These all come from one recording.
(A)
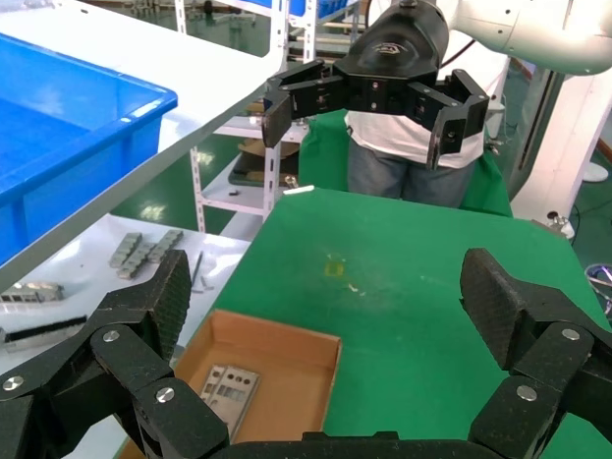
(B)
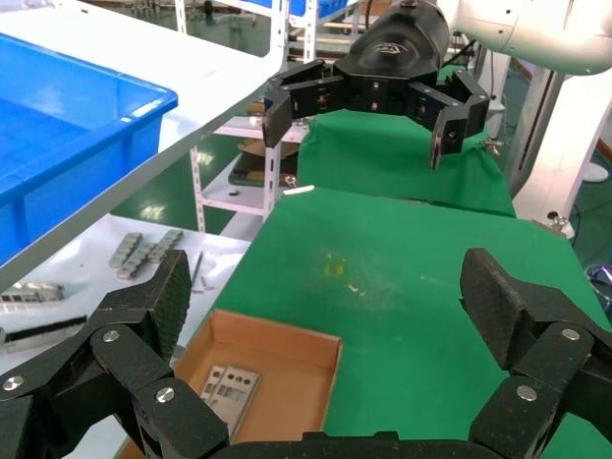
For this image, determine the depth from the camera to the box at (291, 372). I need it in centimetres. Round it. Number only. 56
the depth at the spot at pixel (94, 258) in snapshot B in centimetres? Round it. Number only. 92
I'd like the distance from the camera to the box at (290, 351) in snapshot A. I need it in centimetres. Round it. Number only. 57
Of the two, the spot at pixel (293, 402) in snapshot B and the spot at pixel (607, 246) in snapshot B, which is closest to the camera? spot at pixel (293, 402) in snapshot B
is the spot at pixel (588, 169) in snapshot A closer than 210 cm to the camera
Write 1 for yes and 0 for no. 0
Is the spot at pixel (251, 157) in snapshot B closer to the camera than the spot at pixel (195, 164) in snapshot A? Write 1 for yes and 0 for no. 0
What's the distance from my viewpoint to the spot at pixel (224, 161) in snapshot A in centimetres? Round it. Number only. 266
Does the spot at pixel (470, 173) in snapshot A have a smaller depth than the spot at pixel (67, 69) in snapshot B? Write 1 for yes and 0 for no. 0
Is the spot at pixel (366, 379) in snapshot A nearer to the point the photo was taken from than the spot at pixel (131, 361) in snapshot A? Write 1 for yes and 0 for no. 0
